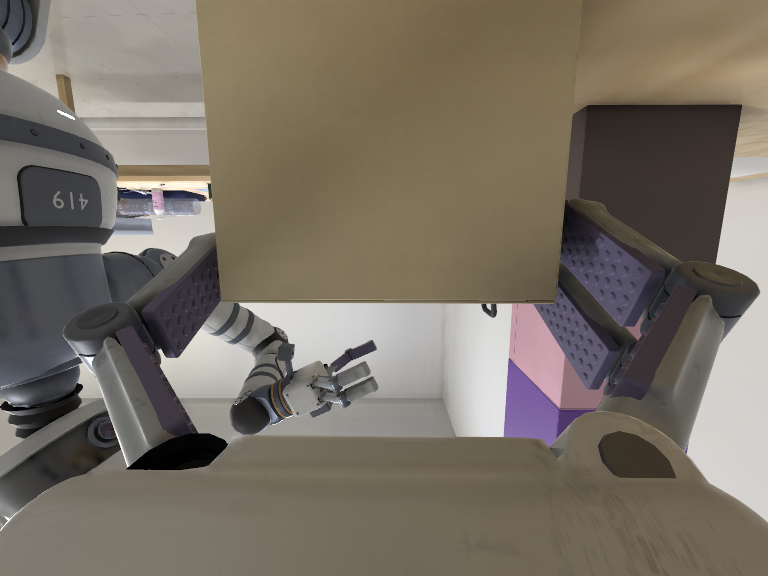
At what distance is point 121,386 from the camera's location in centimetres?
6.8

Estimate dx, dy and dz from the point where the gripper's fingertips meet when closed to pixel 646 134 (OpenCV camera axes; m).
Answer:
(0.167, -0.085, 0.081)

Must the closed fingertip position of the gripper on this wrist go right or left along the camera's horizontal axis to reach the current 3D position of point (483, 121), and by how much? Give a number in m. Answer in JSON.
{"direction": "right", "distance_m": 0.025}

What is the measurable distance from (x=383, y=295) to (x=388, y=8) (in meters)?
0.074

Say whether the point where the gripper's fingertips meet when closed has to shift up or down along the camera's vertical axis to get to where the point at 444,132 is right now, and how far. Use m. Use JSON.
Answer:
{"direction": "up", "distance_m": 0.028}

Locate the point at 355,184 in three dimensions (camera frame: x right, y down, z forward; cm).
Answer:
(-0.8, -2.9, 9.1)

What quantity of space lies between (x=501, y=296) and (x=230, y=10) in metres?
0.105

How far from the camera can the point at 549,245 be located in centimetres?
9.2

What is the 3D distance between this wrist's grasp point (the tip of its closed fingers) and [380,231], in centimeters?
3.7

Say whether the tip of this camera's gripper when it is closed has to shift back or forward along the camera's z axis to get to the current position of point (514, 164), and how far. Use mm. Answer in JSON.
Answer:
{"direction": "back", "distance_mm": 41}

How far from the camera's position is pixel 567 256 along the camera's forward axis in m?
0.111

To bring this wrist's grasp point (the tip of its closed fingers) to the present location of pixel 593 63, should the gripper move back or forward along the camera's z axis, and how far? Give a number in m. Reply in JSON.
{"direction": "forward", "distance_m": 0.027}

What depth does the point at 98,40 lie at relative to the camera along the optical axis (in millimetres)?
1692

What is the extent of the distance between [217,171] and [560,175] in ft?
0.309

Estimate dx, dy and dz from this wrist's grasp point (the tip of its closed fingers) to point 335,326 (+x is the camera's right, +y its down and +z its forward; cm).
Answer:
(-46.5, 38.1, 300.1)

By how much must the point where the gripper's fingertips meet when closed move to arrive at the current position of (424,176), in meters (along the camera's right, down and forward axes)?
(0.009, -0.017, -0.040)

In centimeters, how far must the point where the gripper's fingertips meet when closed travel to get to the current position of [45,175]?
41.9

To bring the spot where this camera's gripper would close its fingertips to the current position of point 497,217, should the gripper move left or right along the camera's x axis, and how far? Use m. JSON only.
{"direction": "right", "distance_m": 0.030}

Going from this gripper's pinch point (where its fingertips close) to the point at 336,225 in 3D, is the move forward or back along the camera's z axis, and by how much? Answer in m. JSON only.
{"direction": "back", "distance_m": 0.037}

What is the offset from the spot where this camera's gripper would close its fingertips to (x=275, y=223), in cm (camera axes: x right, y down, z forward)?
(-3.3, -0.5, -3.7)
